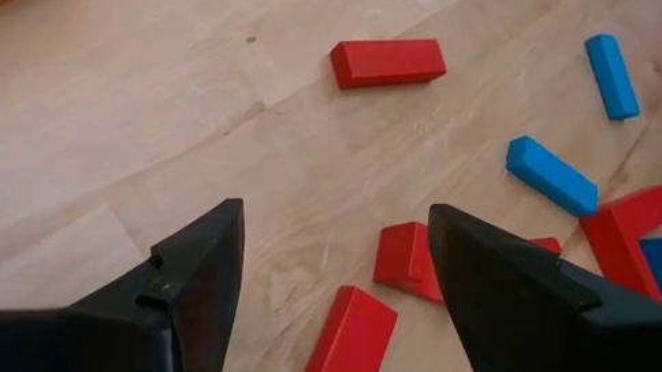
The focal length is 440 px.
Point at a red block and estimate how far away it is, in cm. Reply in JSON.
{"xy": [345, 361], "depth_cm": 20.5}
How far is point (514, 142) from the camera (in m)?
0.314
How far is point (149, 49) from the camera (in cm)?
22.0
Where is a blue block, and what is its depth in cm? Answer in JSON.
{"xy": [534, 164], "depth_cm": 30.2}
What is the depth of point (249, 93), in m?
0.238
